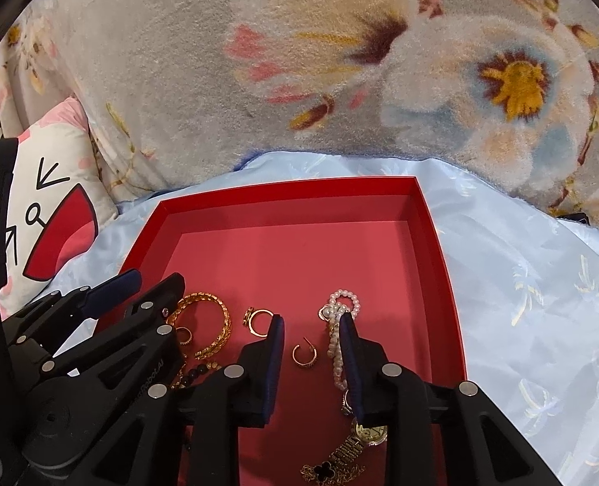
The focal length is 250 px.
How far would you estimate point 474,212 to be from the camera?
0.593 feet

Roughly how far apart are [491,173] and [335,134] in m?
0.166

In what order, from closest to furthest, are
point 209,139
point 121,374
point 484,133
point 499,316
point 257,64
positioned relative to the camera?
point 121,374 < point 499,316 < point 484,133 < point 257,64 < point 209,139

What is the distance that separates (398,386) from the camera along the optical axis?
0.065 metres

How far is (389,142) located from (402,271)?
0.132 m

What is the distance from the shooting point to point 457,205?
0.189 metres

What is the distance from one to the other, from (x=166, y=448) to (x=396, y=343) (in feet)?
0.479

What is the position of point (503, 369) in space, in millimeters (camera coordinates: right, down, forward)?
(140, 85, 117)

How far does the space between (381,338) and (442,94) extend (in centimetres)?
20.4

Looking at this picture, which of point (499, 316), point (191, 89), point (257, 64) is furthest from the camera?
point (191, 89)

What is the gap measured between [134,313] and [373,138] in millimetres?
245

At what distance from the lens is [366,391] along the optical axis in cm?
6.9

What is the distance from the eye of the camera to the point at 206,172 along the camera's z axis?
33.7cm

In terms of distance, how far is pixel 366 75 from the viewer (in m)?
0.179

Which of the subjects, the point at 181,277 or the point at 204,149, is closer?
the point at 181,277

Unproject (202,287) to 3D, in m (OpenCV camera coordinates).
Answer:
(-0.086, 0.038, 0.212)

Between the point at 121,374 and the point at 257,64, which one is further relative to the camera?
the point at 257,64

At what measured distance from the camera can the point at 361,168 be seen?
0.241m

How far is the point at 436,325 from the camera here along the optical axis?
135 millimetres

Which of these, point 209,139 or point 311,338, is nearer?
point 311,338

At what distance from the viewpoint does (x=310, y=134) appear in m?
0.250

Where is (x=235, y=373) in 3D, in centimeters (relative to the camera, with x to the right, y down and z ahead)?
(-2.1, 4.3, 7.4)

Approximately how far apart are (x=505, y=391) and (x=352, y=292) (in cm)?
13.9
